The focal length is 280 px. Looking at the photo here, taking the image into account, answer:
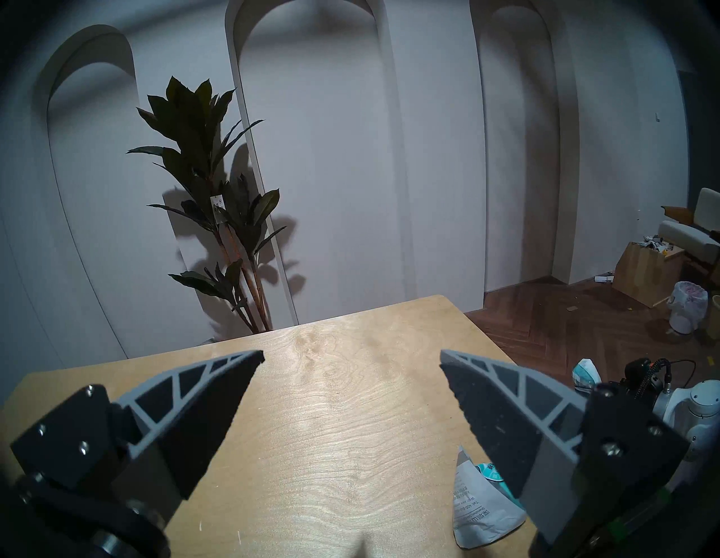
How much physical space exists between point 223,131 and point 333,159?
23.63 inches

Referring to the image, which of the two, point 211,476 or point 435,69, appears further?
point 435,69

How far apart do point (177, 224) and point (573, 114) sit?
8.368ft

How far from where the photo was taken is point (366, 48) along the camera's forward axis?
1359 millimetres

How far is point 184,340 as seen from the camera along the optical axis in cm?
177.3

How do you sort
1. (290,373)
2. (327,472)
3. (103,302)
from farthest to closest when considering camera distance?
(103,302)
(290,373)
(327,472)

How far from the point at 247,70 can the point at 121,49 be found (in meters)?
0.78

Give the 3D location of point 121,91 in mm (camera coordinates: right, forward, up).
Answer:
(-1290, 1189, 1034)

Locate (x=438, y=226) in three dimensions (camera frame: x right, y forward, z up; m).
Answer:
(0.506, 1.613, 0.301)

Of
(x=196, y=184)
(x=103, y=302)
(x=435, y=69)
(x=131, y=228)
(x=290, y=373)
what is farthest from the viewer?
(x=103, y=302)

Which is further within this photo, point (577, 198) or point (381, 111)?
point (577, 198)

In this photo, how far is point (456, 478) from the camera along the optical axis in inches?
8.69

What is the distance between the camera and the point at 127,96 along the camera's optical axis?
3.967 ft

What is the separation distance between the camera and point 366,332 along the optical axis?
0.55 meters

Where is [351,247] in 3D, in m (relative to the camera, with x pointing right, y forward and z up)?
(-0.008, 1.765, 0.191)

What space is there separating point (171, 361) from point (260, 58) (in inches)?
60.93

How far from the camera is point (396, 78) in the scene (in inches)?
50.85

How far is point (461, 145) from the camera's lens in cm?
146.3

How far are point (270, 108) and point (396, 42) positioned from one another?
0.74m

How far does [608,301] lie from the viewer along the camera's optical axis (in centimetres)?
164.7

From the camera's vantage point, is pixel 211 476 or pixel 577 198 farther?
pixel 577 198

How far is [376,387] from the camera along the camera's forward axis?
16.55 inches

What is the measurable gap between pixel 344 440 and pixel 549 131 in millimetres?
2316
